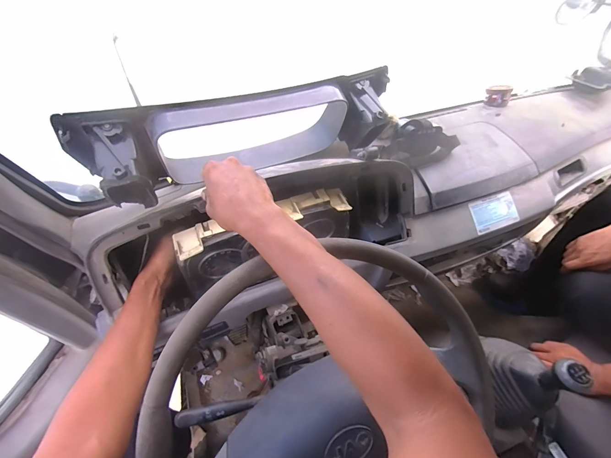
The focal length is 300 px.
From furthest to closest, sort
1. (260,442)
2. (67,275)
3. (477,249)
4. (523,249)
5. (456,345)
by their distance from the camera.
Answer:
1. (523,249)
2. (477,249)
3. (67,275)
4. (456,345)
5. (260,442)

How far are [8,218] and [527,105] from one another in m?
1.168

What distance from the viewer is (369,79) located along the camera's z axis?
583 mm

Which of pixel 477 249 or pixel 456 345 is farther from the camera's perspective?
pixel 477 249

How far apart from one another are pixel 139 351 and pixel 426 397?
0.395 meters

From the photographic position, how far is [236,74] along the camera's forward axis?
1337mm

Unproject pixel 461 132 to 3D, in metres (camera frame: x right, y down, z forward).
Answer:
(0.389, -0.241, 0.740)

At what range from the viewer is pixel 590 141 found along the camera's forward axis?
2.572 ft

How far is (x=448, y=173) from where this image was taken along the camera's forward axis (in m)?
0.654

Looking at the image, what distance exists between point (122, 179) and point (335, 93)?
38.5 cm

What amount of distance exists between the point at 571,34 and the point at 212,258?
5.558 ft

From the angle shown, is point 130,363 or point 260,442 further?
point 130,363

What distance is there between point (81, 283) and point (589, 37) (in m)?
1.970

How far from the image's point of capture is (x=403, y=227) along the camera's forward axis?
62.7 cm

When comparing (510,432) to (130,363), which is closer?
(130,363)

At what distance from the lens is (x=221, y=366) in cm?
100.5

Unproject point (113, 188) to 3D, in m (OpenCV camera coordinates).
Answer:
(-0.282, -0.059, 0.437)

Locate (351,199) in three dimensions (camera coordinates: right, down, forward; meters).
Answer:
(0.098, -0.062, 0.634)

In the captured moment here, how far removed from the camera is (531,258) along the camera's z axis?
119.6cm

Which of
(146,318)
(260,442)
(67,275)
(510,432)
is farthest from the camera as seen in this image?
(67,275)

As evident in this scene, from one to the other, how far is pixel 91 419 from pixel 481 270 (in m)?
1.279

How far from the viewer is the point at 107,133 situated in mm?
429

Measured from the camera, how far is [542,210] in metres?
0.708
